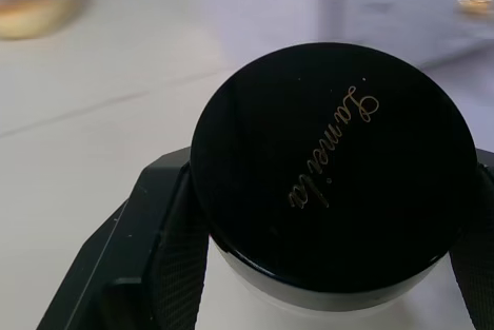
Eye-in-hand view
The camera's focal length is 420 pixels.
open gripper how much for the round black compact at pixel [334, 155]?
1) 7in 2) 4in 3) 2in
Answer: 3)
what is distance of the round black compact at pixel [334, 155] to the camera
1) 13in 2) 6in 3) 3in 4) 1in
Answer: 3)
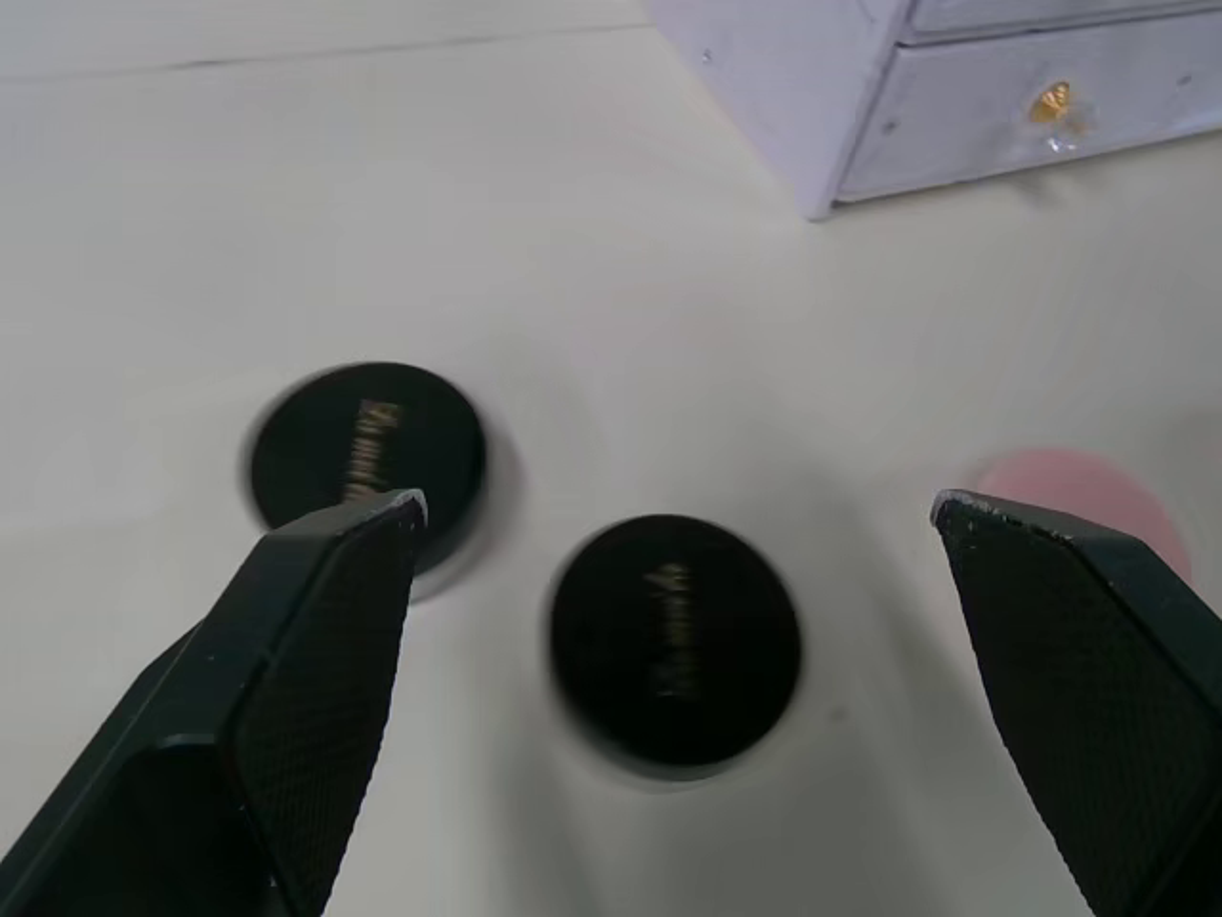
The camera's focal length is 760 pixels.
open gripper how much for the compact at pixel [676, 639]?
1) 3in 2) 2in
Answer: 2)
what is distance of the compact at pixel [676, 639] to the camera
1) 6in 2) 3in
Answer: 1)
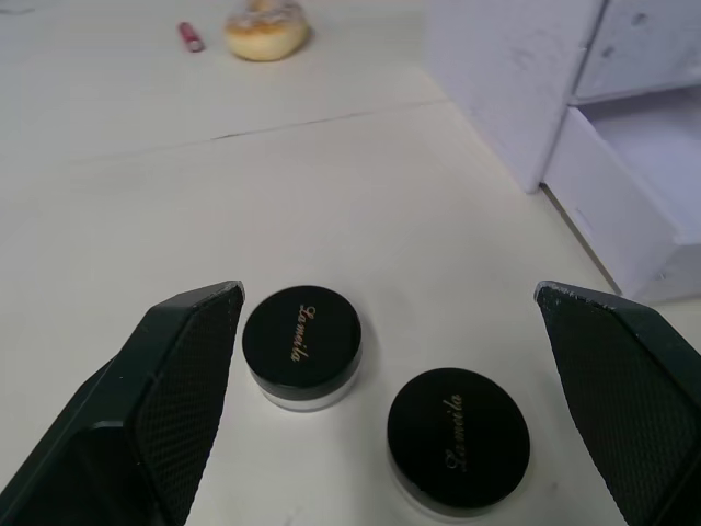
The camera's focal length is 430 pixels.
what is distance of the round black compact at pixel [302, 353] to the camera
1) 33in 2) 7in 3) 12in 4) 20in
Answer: 2)
